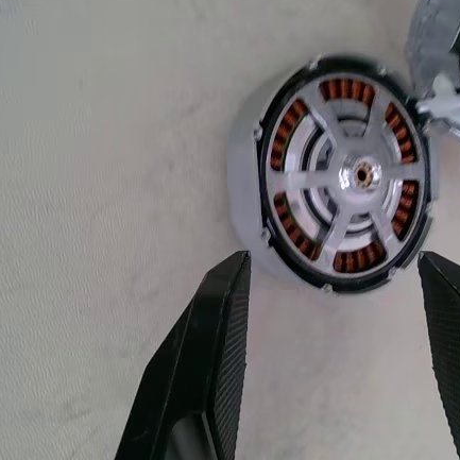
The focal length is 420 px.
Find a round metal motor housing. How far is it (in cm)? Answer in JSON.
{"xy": [331, 181], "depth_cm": 15.3}
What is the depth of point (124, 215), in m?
0.14
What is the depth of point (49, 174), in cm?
13.2
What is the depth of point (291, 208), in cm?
14.6
